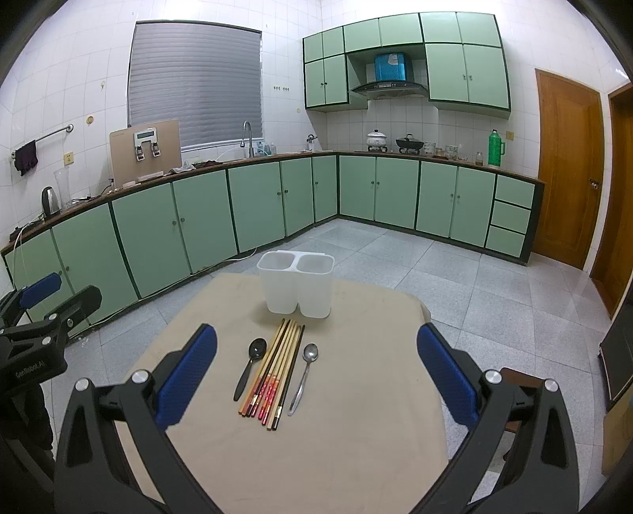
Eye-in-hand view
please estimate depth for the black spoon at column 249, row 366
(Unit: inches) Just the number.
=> 15
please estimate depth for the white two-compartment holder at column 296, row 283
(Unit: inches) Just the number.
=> 19
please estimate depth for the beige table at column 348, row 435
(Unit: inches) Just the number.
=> 11
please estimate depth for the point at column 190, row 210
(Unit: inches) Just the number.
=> 58
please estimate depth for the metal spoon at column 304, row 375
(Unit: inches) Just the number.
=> 15
